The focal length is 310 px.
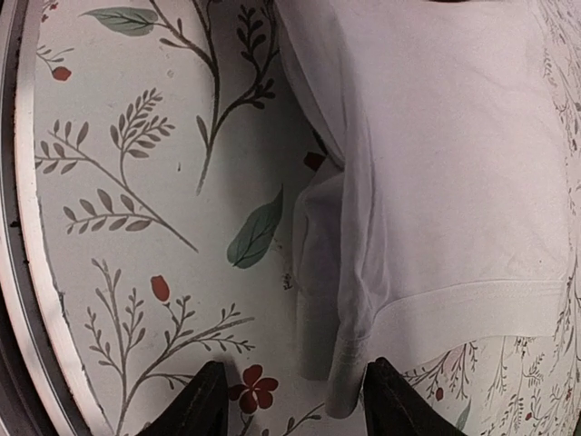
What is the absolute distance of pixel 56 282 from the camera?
0.264 feet

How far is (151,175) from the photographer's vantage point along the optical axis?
0.094m

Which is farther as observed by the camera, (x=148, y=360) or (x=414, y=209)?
(x=414, y=209)

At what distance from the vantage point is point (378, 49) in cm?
12.2

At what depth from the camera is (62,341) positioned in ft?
0.261

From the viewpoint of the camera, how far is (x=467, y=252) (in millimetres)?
131

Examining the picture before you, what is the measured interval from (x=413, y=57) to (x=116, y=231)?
0.146m

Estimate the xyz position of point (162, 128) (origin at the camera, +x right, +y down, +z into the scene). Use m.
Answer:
(-0.044, -0.029, 0.096)

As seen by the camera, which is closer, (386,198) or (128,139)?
(128,139)

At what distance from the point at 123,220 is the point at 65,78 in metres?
0.059

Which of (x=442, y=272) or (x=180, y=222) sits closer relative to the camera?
(x=180, y=222)

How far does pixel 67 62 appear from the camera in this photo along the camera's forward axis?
8.5 centimetres

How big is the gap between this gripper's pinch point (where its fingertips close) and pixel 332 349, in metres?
0.021

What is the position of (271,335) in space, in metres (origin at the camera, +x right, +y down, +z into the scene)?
(-0.007, 0.042, 0.102)

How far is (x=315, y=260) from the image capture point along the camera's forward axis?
0.106m

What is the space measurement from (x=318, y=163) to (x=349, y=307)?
0.052m

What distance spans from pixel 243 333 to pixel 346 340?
0.115 feet

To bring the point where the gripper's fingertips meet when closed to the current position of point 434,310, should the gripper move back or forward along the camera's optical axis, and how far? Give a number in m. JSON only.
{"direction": "forward", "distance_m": 0.030}

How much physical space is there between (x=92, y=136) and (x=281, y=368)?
10.5cm

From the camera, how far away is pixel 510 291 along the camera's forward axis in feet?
0.460

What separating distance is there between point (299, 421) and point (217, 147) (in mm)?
107

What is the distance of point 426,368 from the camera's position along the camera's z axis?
0.122m

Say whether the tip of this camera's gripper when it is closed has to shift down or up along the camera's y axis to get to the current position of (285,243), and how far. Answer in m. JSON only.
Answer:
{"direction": "up", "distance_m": 0.043}

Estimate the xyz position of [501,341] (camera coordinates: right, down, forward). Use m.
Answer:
(0.122, 0.073, 0.141)

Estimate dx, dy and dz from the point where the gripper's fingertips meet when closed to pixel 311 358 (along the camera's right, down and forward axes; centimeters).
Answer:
(0.6, 0.0, 1.2)
